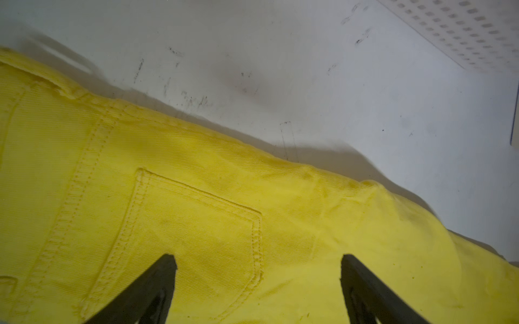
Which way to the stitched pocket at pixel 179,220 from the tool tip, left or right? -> left
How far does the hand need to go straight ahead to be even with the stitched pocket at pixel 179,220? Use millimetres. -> 65
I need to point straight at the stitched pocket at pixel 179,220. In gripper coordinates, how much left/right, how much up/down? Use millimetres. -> left: 74; down: 34
